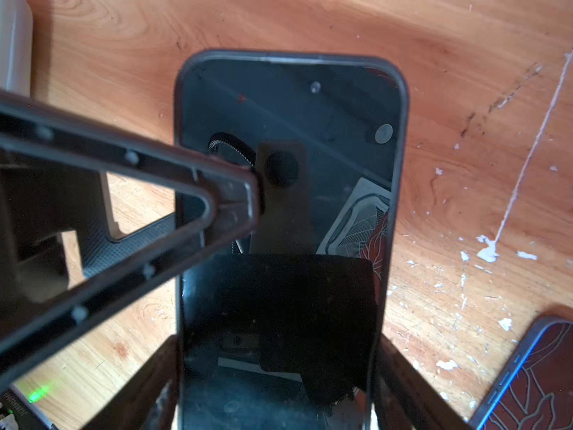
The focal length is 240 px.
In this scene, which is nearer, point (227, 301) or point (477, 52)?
point (227, 301)

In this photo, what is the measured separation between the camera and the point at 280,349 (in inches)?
3.37

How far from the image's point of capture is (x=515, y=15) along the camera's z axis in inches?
6.19

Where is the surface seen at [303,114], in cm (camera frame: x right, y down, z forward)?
(0.6, -3.2, 8.3)

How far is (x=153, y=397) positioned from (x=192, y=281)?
33 millimetres

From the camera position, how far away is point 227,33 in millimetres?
195

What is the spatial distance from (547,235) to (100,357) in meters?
0.376

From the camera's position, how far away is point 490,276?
0.165m

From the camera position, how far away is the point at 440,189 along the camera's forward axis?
0.169 metres

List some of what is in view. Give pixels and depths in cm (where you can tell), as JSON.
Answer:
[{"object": "dark-cased phone", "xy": [289, 112]}, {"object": "green light", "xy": [40, 393], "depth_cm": 25.2}]

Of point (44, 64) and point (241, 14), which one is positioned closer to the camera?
point (241, 14)

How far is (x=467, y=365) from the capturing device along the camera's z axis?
0.556 ft

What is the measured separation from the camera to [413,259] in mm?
174

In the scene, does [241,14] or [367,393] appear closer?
[367,393]

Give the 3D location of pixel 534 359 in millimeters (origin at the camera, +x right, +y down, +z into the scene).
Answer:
(151, 82, 155)

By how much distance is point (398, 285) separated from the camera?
0.578ft

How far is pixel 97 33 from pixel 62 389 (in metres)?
0.340

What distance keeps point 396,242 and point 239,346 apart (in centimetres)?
13.3
